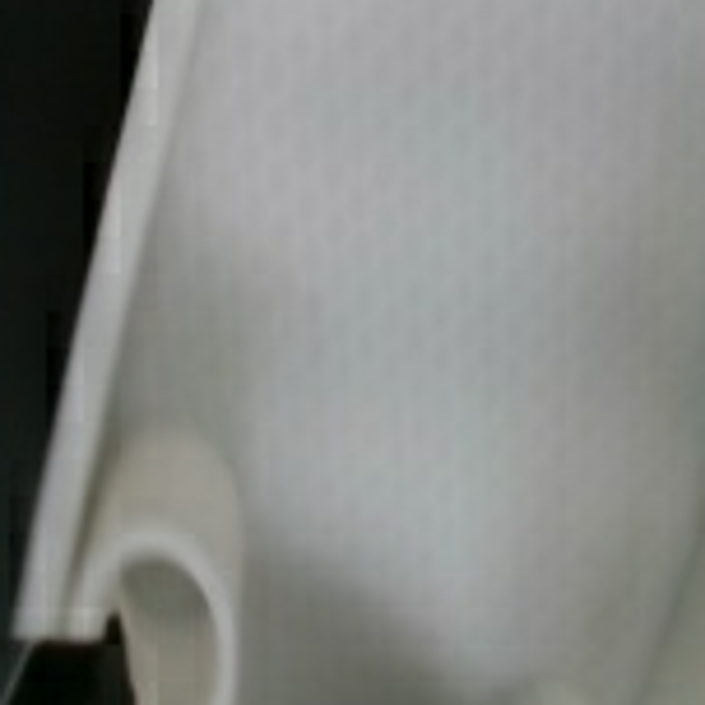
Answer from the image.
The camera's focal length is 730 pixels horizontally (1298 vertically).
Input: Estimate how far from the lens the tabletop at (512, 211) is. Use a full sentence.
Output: In this image, the depth of the tabletop at (512, 211) is roughly 16.7 cm.
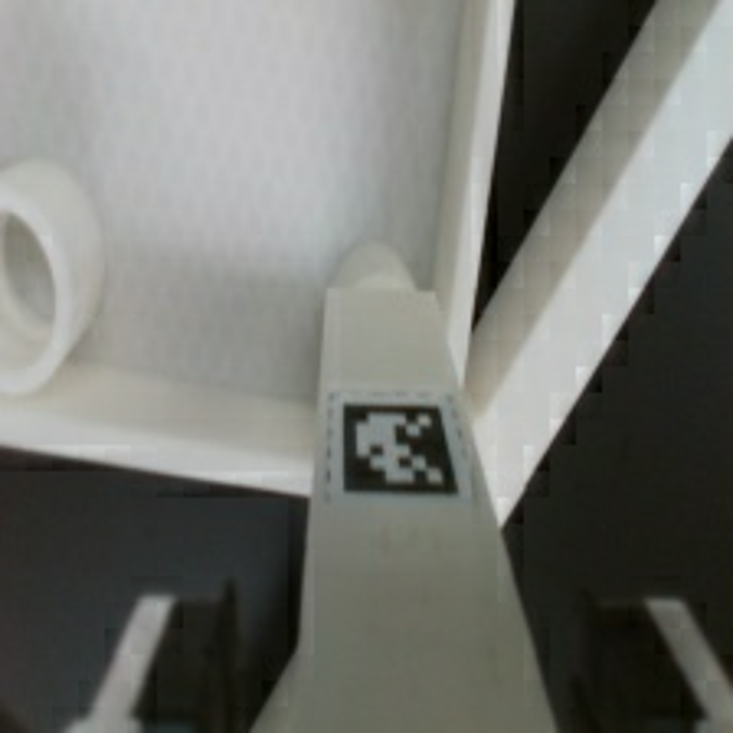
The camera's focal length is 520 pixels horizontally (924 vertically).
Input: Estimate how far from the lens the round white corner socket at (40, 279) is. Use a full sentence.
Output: In this image, the depth of the round white corner socket at (40, 279) is roughly 16.3 cm.
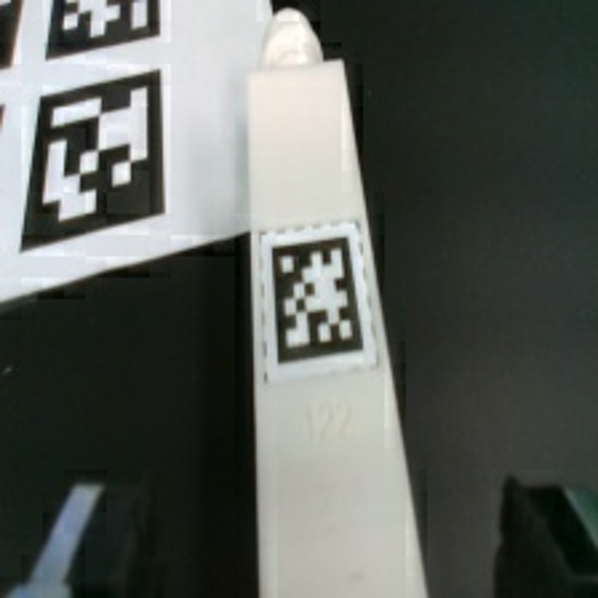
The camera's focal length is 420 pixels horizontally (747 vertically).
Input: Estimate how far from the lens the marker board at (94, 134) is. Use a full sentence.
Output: In this image, the depth of the marker board at (94, 134) is roughly 16.5 cm.
